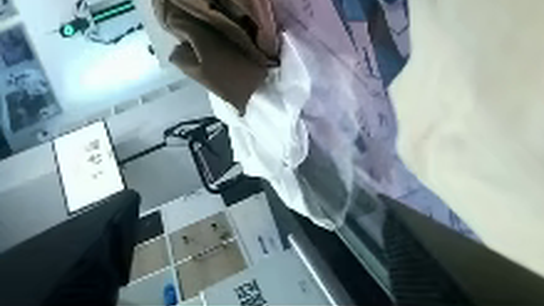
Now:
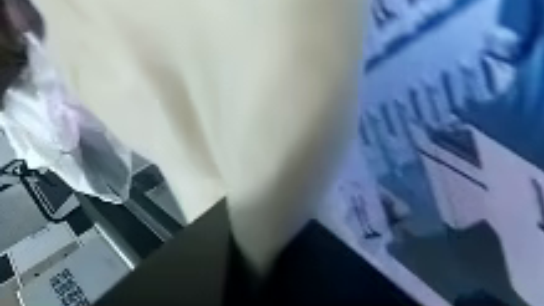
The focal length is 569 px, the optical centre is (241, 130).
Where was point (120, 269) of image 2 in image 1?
[316, 301]
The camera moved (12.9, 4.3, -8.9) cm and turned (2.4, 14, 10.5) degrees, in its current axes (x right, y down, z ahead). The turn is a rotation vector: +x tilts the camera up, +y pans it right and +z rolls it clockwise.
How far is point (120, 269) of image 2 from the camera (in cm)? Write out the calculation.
In image 1: (316, 301)
Lens distortion: small
With the camera's turn undone = (316, 301) rotated by (-2.4, -14, -10.5) degrees = (209, 322)
Shift in x = 209 - 120 = 89 px
Pixels from centre = 209 - 241 = -32 px
Depth = (focal length * move right - pixels from centre * move ahead) / shift = (569 * 12.9 - (-32) * (-8.9)) / 89 = (7340.1 - 284.8) / 89 = 7055.3 / 89 = 79.3 cm
